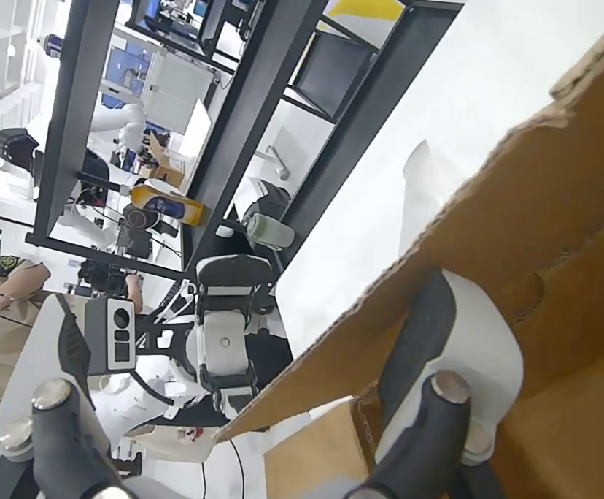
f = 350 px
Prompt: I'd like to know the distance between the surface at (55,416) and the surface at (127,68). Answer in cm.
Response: 394.7

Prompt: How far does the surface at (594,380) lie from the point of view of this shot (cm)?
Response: 26.4

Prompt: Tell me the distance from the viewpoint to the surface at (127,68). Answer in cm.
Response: 320.4

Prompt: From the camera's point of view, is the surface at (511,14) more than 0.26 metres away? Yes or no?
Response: yes

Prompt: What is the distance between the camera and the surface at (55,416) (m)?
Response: 0.066

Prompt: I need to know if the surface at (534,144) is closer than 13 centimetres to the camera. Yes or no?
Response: yes

